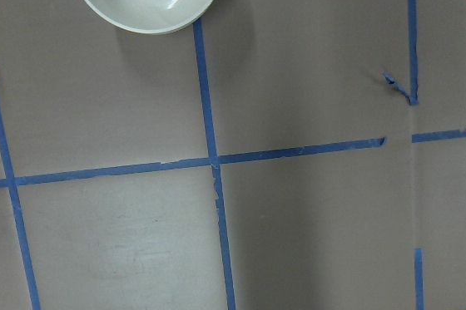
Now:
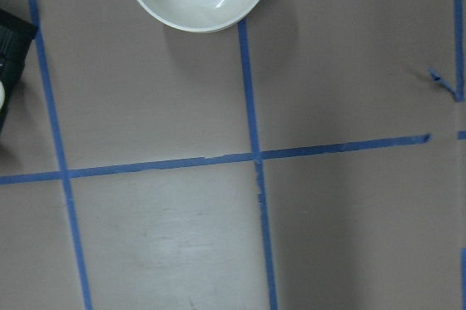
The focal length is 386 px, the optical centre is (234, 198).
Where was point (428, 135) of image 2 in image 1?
[384, 138]
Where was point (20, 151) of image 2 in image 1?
out of view
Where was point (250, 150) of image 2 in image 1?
[207, 155]
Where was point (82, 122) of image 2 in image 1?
[29, 126]
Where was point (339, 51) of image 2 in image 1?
[295, 55]
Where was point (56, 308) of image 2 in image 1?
out of view
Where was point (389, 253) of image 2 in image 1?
[347, 257]
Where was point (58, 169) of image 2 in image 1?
[4, 176]
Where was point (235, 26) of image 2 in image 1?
[190, 27]
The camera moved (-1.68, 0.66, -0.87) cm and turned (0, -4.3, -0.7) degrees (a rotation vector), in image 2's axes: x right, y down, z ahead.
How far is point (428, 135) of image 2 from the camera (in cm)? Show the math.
Match in image 1: (384, 138)
Lens distortion: small
With the camera's turn undone = (384, 138) rotated by (0, 4.3, 0.7) degrees = (419, 138)
Shift in x = 419 − 428 = -9 px, too small to triangulate
Depth ≈ 45.3 cm
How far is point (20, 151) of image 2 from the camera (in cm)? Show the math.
Match in image 1: out of view, so can't triangulate
Depth ≈ 47.3 cm
